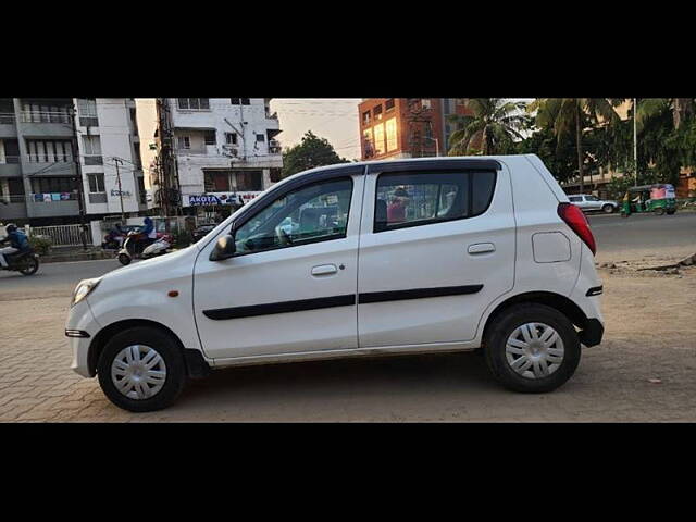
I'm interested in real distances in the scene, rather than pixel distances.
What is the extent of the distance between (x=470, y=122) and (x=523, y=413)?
114ft

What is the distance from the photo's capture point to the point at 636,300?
6980mm

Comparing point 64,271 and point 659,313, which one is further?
point 64,271

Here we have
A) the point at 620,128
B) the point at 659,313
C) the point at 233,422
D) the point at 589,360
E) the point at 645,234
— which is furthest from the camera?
the point at 620,128

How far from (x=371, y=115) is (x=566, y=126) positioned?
3937cm

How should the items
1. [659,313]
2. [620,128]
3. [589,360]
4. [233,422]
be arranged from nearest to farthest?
[233,422]
[589,360]
[659,313]
[620,128]

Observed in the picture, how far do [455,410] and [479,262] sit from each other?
1.12 m

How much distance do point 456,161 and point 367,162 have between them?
707 mm

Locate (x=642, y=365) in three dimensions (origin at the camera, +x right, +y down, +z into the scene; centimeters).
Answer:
(265, 94, 450)

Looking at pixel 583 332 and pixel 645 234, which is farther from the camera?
pixel 645 234

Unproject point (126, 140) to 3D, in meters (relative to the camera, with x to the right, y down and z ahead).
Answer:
(-17.11, -9.29, 38.66)

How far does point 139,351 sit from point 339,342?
152 cm

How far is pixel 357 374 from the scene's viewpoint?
15.2ft

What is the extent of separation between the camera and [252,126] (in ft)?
129

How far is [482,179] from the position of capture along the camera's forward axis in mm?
3934

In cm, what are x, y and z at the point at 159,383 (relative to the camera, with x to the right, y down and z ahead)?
(-145, 94, 384)

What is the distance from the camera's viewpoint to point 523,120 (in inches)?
1427

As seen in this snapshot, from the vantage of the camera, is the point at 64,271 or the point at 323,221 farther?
the point at 64,271

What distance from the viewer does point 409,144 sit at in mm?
60219

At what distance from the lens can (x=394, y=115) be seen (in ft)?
210

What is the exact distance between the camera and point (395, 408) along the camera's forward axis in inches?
151

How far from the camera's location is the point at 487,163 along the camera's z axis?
3.96 meters

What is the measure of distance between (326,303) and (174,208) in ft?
120
